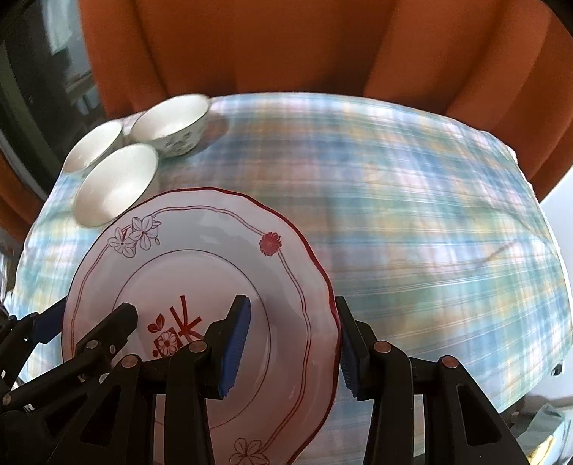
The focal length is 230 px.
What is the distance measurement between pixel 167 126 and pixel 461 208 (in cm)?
48.3

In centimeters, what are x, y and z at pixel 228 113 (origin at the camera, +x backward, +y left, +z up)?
(-38.5, 10.7, 22.2)

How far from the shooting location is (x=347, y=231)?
26.2 centimetres

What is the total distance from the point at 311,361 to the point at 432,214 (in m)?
0.28

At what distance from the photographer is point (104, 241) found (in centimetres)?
12.5

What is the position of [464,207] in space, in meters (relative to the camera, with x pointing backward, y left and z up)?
(-0.292, -0.282, 0.044)

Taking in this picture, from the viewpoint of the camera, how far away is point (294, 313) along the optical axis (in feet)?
0.33

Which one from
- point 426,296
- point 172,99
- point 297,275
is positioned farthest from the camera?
point 172,99

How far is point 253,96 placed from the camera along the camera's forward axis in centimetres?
40.7

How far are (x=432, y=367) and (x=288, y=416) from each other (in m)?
0.06

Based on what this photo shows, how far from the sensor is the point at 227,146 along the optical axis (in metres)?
0.33

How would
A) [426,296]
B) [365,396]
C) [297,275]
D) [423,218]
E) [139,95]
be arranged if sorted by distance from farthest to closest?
1. [139,95]
2. [423,218]
3. [426,296]
4. [297,275]
5. [365,396]

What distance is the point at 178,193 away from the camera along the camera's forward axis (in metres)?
0.13

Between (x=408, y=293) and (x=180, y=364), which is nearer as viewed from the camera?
(x=180, y=364)

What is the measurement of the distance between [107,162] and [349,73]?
0.45m

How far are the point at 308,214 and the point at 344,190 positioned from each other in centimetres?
6.5

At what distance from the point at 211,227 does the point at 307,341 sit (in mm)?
82

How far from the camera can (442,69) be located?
0.32 meters

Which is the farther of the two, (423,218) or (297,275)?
(423,218)

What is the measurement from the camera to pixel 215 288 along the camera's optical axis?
12.7 cm

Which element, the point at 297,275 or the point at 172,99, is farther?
the point at 172,99

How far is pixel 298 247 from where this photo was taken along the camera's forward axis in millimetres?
109

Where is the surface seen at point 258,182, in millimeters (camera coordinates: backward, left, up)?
(-295, 36, 65)
